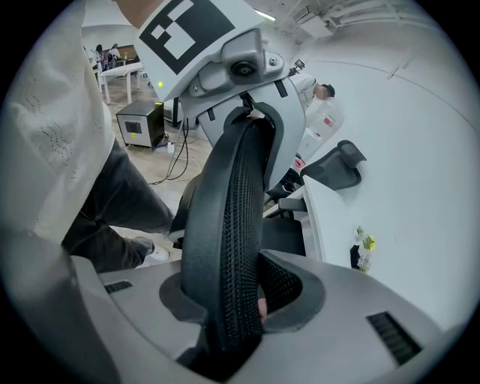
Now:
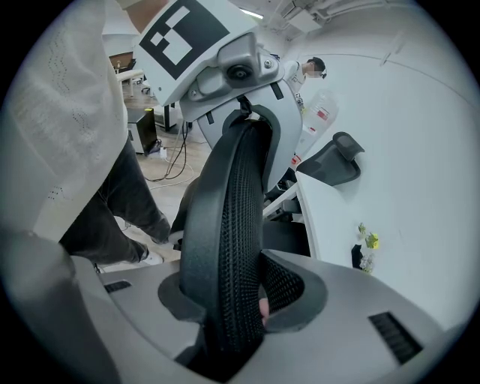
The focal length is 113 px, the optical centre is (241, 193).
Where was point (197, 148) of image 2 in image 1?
[203, 145]
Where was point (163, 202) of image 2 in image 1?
[169, 197]
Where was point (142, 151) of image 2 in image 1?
[149, 144]
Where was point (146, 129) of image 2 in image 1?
[155, 123]
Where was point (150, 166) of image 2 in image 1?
[157, 161]
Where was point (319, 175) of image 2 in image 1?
[322, 180]
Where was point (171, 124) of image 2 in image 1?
[179, 120]
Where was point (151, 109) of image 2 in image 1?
[161, 103]
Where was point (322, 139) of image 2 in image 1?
[326, 145]
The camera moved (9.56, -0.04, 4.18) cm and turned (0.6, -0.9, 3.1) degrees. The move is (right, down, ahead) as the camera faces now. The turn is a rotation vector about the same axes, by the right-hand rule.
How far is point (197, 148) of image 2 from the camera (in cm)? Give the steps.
Match in image 1: (203, 145)
Lens distortion: small
Without the rotation = (203, 145) rotated by (-0.6, 0.9, -3.1) degrees = (203, 149)
Shift in x = 203 − 197 = 6 px, too small to triangulate
Depth ≈ 174.1 cm
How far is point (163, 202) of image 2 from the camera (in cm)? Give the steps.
Match in image 1: (169, 197)
Lens distortion: too large to triangulate
Depth ≈ 116.6 cm
